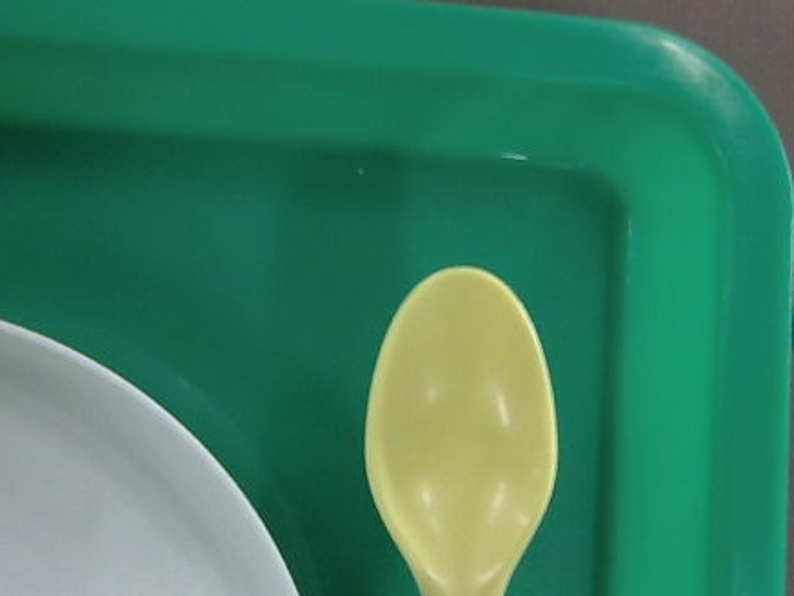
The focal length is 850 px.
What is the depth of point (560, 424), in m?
0.183
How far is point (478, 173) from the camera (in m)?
0.185
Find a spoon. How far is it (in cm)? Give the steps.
Position in the image: (462, 426)
Endpoints: (369, 482), (553, 482)
Apparent size = 553 - 369 = 184 px
Actual size ~ 3.3 cm
Depth = focal length * actual size / apparent size = 850 * 3.3 / 184 = 15.2 cm
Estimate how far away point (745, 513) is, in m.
0.166
